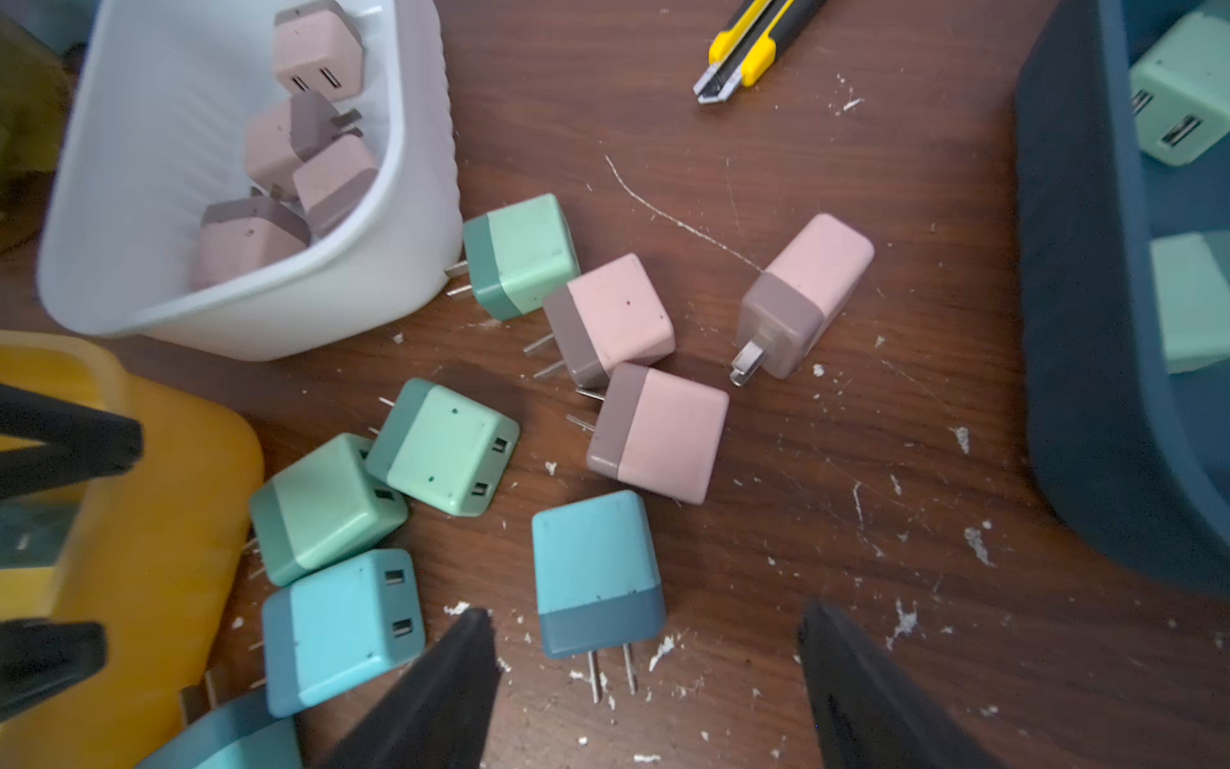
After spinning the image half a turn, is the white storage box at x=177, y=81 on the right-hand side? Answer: Yes
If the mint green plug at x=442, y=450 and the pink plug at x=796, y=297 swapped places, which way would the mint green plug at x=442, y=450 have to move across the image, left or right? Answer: Right
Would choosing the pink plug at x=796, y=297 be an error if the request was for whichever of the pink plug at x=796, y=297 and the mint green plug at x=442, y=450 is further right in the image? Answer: No
